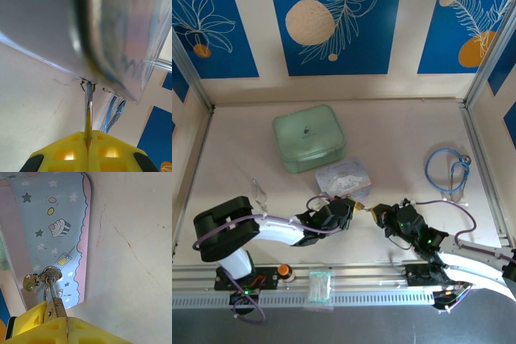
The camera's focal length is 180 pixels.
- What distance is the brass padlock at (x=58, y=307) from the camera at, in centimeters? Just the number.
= 13.0
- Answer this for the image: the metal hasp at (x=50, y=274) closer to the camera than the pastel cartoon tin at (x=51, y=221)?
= no
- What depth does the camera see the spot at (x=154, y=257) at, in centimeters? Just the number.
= 11.6
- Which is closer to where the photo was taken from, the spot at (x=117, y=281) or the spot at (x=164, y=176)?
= spot at (x=164, y=176)
